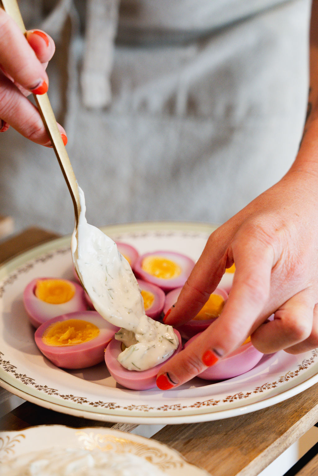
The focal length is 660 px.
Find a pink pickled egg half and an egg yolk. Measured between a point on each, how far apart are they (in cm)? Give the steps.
Pink pickled egg half: pixel (75, 339), depth ≈ 42.0 cm
Egg yolk: pixel (70, 333), depth ≈ 42.3 cm
Gap in the image plane ≈ 0.5 cm
Depth gap = 42.3 - 42.0 = 0.3 cm
Distance = √(gap in the image plane² + depth gap²) = √(0.5² + 0.3²) = 0.6 cm
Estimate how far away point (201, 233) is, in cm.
56.3
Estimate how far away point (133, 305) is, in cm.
39.9
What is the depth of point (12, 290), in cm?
47.8
